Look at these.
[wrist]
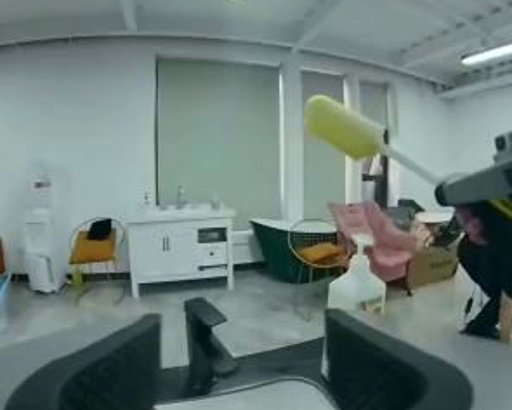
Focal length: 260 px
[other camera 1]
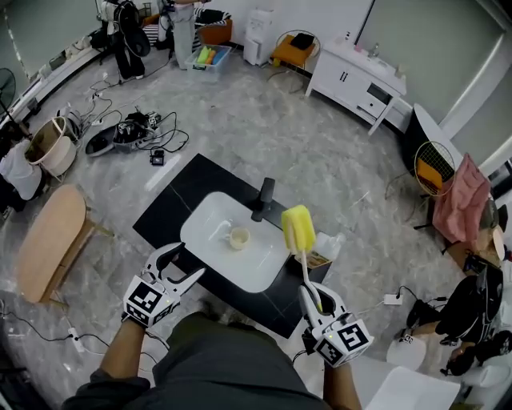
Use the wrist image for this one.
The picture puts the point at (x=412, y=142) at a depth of 12.3 ft.
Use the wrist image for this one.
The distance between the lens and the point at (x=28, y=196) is 6.8 ft.
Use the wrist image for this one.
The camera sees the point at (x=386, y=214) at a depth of 9.0 ft.
